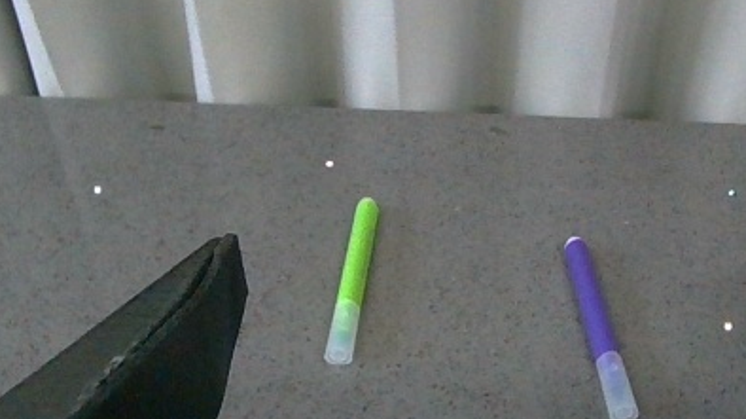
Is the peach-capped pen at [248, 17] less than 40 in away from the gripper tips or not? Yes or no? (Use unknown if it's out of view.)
unknown
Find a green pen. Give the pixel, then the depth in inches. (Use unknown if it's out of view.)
[355, 279], 18.5 in
